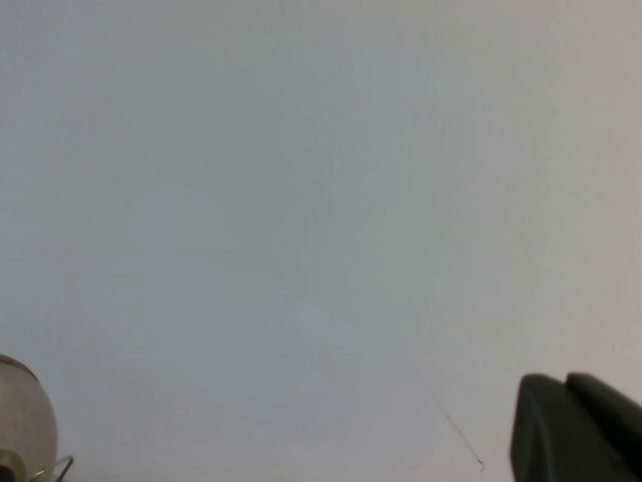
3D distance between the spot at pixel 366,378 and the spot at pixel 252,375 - 4.3 in
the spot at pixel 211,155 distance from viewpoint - 21.6 in
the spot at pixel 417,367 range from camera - 22.1 in
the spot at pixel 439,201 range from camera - 20.9 in
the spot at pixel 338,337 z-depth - 22.3 in
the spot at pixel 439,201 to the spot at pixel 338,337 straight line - 6.1 in
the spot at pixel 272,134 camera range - 21.1 in
